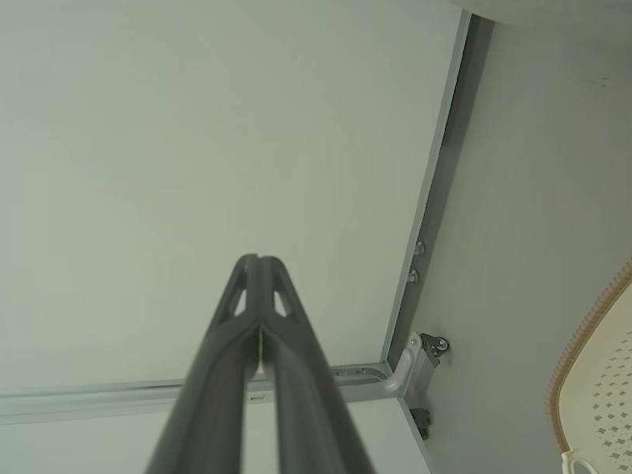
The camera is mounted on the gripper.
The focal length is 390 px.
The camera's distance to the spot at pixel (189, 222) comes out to 80 cm.
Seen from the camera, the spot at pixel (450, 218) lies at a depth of 93 cm.
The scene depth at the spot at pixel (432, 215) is 99 cm.
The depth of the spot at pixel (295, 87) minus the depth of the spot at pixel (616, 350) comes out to 26 cm.
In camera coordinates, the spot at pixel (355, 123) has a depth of 77 cm.
